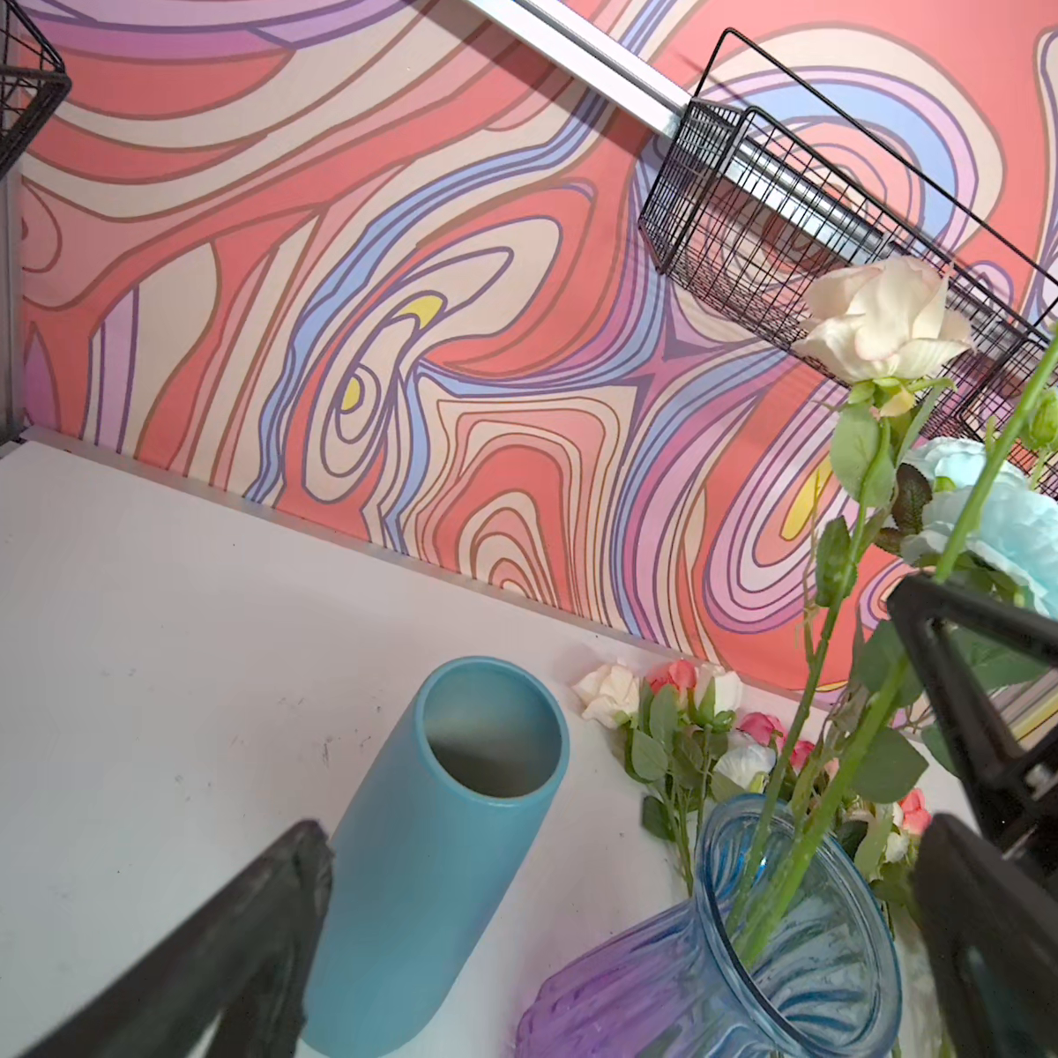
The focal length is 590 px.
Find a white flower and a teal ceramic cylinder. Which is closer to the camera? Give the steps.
White flower: at (885, 324), depth ≈ 27.6 cm
Teal ceramic cylinder: at (438, 828), depth ≈ 22.9 cm
Depths: 22.9 < 27.6
Closer to the camera: teal ceramic cylinder
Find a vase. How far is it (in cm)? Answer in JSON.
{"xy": [661, 994], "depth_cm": 27.3}
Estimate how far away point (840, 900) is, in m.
0.286
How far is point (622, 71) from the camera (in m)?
0.422
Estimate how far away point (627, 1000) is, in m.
0.288
